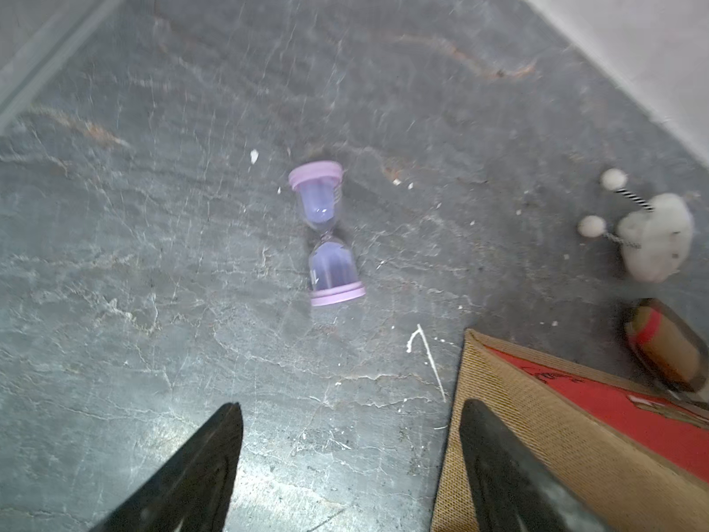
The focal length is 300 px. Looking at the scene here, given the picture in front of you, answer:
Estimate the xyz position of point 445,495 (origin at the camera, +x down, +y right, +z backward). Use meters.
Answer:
(0.183, 0.078, -0.262)

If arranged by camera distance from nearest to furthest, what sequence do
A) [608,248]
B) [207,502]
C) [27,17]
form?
[207,502], [27,17], [608,248]

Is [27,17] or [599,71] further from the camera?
[599,71]

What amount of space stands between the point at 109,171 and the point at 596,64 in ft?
1.725

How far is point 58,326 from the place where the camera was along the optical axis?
212 millimetres

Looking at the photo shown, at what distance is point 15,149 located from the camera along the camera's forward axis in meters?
0.213

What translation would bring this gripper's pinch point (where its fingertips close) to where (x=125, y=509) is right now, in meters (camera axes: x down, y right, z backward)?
(-0.001, -0.046, 0.036)

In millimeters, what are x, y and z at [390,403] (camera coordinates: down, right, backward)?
(112, 31, -265)

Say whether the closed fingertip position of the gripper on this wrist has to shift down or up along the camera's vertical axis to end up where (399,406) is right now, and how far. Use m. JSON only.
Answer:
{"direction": "down", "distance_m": 0.068}

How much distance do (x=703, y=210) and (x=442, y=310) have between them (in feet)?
1.266

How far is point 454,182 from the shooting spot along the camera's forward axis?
29.6 cm

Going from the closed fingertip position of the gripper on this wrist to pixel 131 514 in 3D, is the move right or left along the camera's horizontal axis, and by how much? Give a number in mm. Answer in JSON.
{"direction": "left", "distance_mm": 43}

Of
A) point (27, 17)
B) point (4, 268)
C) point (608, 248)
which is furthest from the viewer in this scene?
point (608, 248)

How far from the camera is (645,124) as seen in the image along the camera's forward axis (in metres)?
0.367

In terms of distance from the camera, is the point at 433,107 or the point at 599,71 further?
the point at 599,71

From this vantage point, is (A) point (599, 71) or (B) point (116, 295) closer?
(B) point (116, 295)

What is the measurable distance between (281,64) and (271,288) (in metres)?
0.190

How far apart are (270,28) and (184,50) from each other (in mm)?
78

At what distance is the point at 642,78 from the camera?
357 mm

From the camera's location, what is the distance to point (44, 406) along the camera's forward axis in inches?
8.18

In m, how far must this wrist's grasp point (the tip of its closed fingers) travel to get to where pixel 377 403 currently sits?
0.178

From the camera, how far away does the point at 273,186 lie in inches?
10.03

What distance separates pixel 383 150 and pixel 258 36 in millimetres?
149

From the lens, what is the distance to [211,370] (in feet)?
0.765

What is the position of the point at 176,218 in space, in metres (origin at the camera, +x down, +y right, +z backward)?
(-0.036, -0.143, -0.235)

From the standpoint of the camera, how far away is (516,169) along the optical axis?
1.031 feet

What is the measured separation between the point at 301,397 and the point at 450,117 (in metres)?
0.286
